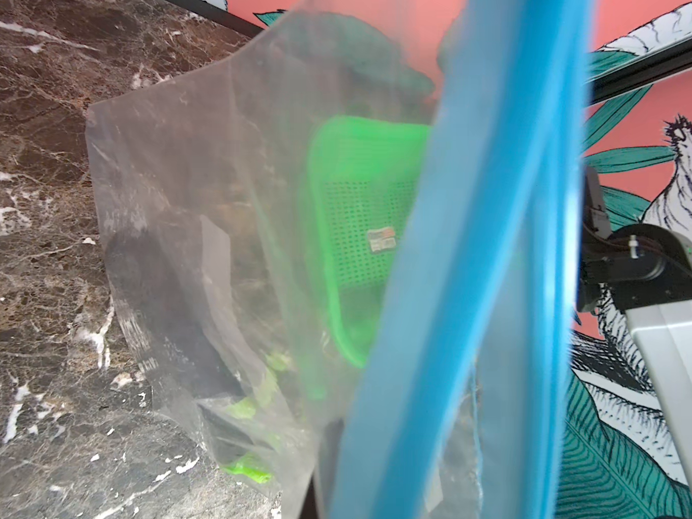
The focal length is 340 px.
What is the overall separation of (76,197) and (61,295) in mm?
83

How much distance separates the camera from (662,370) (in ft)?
0.902

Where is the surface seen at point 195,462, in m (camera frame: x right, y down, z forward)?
(-0.150, 0.187, 0.350)

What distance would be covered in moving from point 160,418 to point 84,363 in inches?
3.25

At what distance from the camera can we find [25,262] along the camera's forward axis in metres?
0.283

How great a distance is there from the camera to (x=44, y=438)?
285mm

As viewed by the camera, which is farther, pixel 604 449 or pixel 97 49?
pixel 604 449

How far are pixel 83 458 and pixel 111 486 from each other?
3.4cm

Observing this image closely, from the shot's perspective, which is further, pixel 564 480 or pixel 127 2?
pixel 564 480

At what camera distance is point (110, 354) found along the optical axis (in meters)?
0.314

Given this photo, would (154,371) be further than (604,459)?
No

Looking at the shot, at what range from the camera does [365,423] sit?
0.204 feet

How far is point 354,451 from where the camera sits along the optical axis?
0.081 m

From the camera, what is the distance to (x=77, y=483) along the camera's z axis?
0.972 ft

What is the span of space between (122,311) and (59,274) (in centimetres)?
5.7

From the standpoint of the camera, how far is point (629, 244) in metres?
0.280

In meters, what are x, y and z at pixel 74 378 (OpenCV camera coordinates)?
(-0.233, 0.095, 0.299)

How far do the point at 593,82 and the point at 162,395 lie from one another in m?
0.811

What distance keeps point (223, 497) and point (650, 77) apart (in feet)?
2.743

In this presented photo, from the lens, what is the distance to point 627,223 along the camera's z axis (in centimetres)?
58.4

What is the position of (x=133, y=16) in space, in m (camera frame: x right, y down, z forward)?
(-0.221, -0.237, 0.343)

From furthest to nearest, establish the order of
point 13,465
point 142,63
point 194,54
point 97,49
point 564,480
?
1. point 564,480
2. point 194,54
3. point 142,63
4. point 97,49
5. point 13,465

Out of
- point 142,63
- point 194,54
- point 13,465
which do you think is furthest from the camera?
point 194,54
